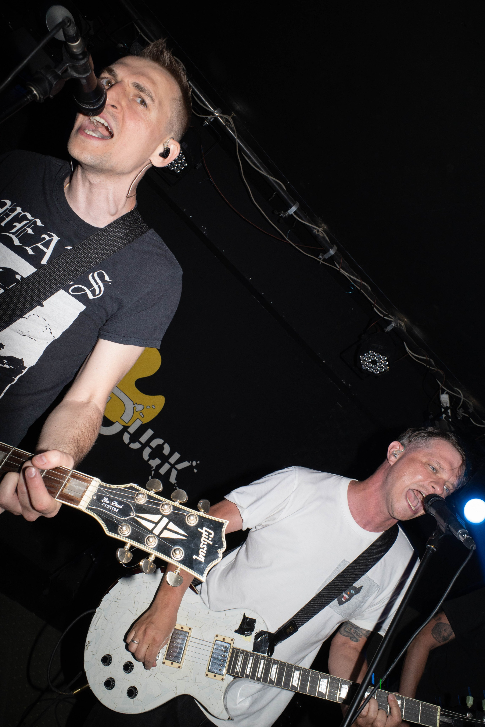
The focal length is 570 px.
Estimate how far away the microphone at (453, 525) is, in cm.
118.2
